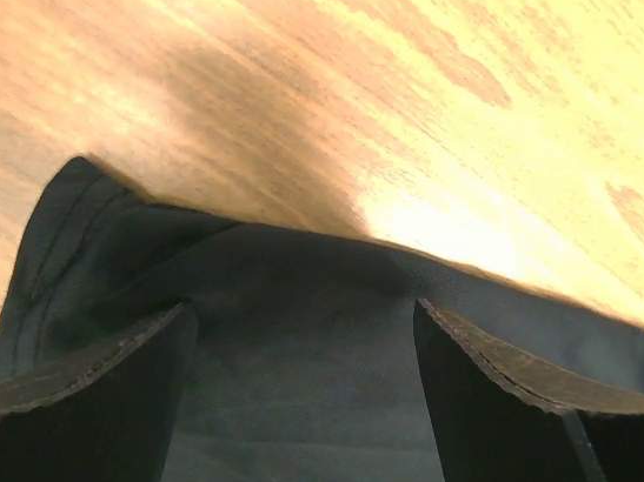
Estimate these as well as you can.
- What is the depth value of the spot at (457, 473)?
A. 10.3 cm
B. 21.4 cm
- A
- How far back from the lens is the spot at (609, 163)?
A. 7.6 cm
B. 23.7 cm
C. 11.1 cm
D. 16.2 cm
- D
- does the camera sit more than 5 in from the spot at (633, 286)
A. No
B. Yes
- B
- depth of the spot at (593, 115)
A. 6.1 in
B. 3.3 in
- A
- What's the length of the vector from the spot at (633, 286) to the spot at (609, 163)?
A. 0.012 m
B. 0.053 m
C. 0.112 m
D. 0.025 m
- B
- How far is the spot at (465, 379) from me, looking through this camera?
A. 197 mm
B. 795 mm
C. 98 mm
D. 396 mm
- C
